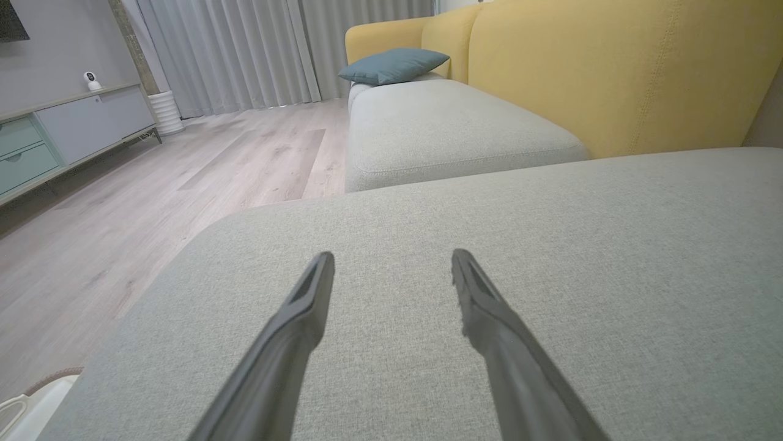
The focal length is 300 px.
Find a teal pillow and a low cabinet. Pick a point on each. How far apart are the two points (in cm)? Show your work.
Teal pillow: at (394, 64), depth ≈ 157.4 cm
Low cabinet: at (62, 131), depth ≈ 166.1 cm
Offset across the image ≈ 199.8 cm
Depth offset = 166.1 − 157.4 = 8.7 cm
Distance = √(offset across the image² + depth offset²) = √(199.8² + 8.7²) = 200.0 cm
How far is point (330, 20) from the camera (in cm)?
311.9
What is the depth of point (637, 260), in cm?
26.7
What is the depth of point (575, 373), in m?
0.20
